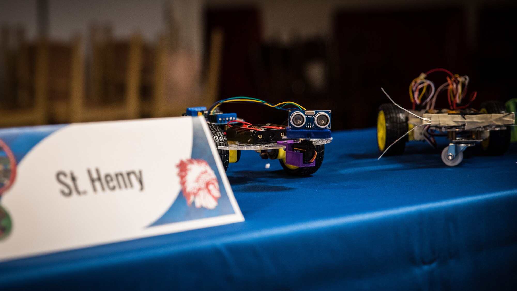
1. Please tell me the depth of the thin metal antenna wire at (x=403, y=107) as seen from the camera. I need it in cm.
Somewhere near 90.1 centimetres.
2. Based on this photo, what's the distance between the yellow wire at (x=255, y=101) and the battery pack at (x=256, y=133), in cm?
About 8.2 centimetres apart.
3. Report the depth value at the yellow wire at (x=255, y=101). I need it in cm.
It's 78.6 centimetres away.
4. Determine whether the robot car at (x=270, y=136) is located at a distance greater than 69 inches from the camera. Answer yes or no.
No
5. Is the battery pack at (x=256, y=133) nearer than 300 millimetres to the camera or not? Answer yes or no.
No
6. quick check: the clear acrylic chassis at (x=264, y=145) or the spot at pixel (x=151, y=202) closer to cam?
The spot at pixel (x=151, y=202) is closer.
